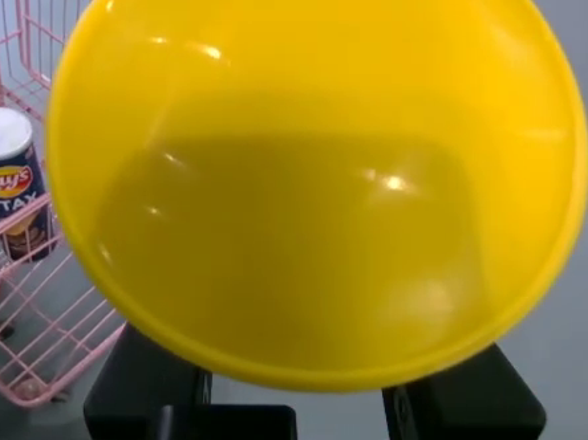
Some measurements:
Based on this photo, what's the distance between the surface at (33, 375) and the surface at (40, 412)?
A) 5 centimetres
B) 9 centimetres
C) 3 centimetres
B)
How much distance separates the camera from the surface at (27, 363)?
A) 89 centimetres
B) 127 centimetres
A)
From where this photo was taken, how far away is the surface at (13, 186)?
A) 42 centimetres
B) 21 centimetres
A)
does the surface at (7, 212) exceed 20 centimetres in distance from the camera
A) No
B) Yes
B)
Figure out whether the surface at (33, 375) or the surface at (8, 195) is nearer the camera.
A) the surface at (8, 195)
B) the surface at (33, 375)
A)
